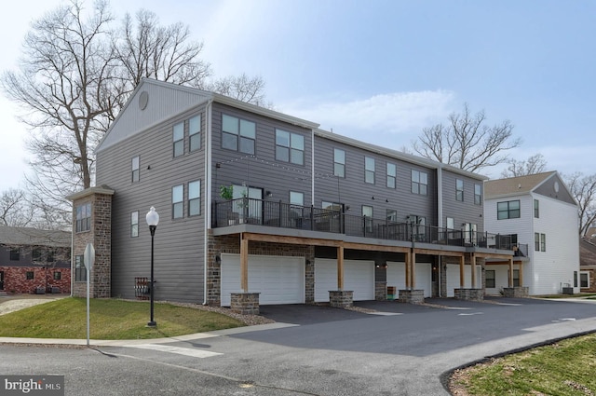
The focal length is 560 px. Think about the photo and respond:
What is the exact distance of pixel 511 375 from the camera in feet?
31.4

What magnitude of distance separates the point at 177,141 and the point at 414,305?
1283cm

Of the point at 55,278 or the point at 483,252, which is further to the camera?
the point at 55,278

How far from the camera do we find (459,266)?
114ft

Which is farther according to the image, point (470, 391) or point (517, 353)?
point (517, 353)

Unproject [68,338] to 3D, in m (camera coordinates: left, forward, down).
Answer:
(7.11, 17.47, 4.36)

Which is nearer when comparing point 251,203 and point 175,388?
point 175,388

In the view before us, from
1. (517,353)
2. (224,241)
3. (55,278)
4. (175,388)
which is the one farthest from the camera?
(55,278)

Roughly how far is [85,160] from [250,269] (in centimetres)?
1726

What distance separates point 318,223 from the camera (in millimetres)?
24766

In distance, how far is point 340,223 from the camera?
81.4 ft

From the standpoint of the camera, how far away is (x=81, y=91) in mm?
35969

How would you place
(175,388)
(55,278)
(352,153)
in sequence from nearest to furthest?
(175,388), (352,153), (55,278)

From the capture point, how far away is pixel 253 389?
8.25m

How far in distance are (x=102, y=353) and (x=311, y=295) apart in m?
13.0

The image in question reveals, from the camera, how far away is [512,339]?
43.8 feet

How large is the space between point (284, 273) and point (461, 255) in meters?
12.3

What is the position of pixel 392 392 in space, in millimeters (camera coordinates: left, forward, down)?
(-1349, 8047, 2779)

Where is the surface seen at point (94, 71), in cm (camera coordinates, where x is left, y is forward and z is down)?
(1309, 3625, -815)

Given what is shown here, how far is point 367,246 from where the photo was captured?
2548cm

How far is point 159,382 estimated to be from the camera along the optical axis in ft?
28.7

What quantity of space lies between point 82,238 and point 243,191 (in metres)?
10.3

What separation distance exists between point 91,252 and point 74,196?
15188mm
